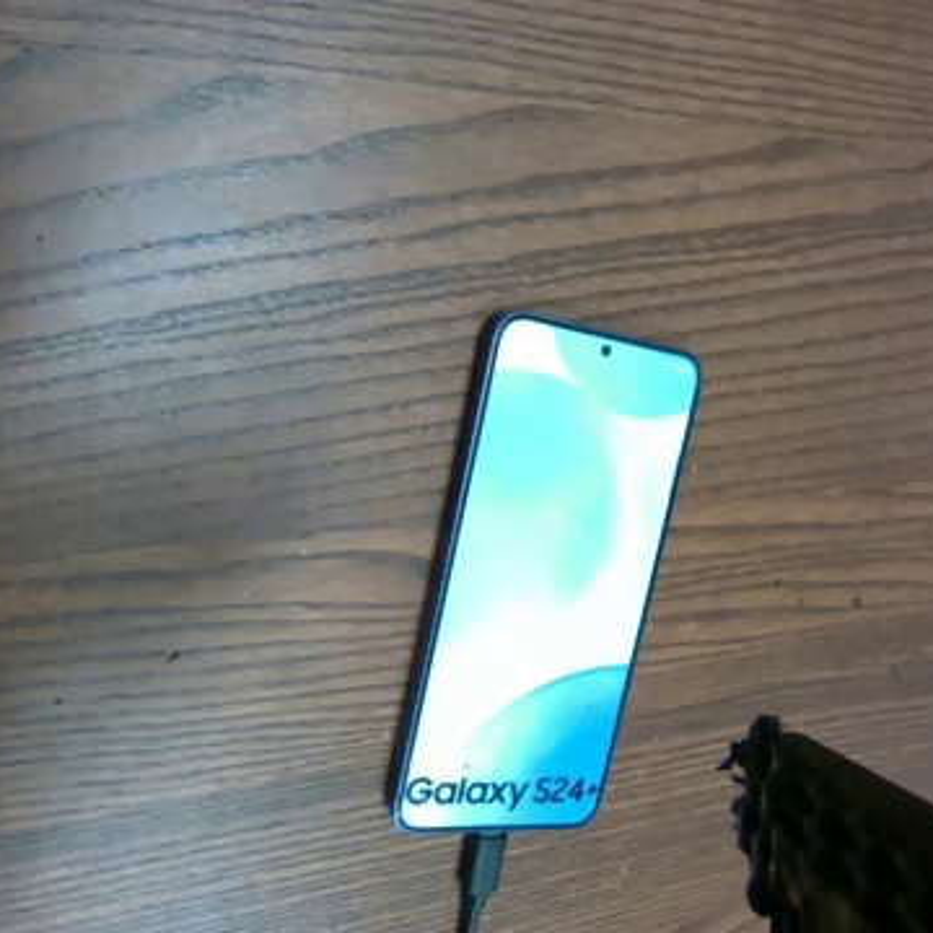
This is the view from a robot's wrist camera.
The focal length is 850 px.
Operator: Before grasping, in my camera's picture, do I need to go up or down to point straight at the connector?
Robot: down
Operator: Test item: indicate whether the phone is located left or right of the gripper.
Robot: right
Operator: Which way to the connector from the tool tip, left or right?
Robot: right
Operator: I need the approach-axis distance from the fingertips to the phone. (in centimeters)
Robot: 14.3
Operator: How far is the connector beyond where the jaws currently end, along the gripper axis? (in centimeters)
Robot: 11.4
